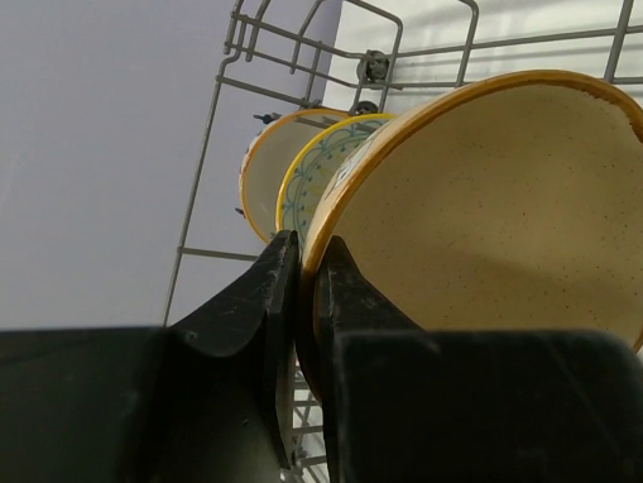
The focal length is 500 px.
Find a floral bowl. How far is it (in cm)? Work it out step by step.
Pixel: (321, 161)
Endpoints: (278, 230), (359, 116)
Apparent size = sqrt((359 - 278)^2 + (230 - 116)^2) = 140 px
True size ≈ 8.2 cm
Distance from the camera = focal length * true size / apparent size = 500 * 8.2 / 140 = 29.3 cm
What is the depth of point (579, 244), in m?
0.166
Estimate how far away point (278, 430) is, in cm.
7.8
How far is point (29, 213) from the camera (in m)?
0.499
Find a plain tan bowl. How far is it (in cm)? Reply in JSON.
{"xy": [507, 218], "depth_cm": 16.3}
